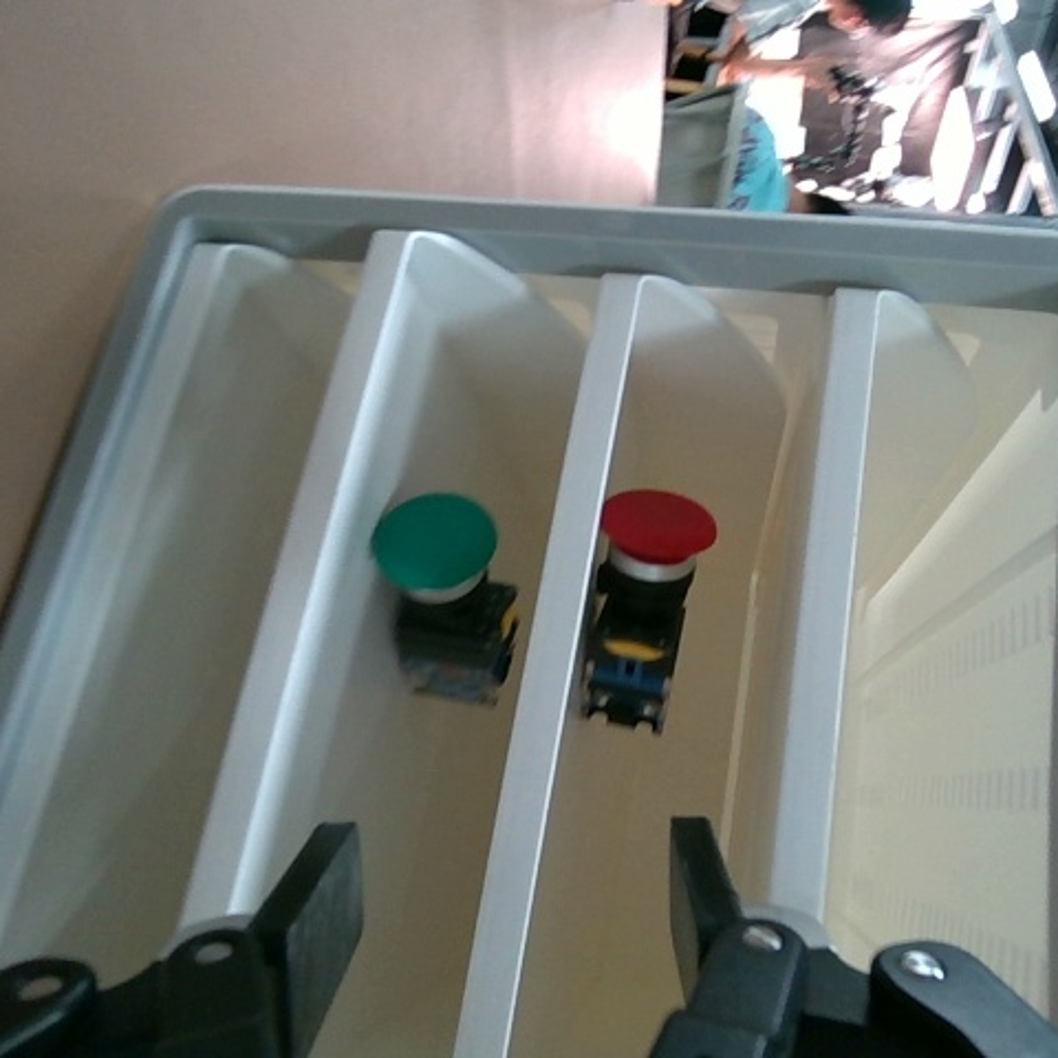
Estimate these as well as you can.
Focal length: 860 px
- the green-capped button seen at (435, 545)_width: 37 mm
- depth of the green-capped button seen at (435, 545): 264 mm
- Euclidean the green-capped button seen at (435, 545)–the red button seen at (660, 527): 70 mm
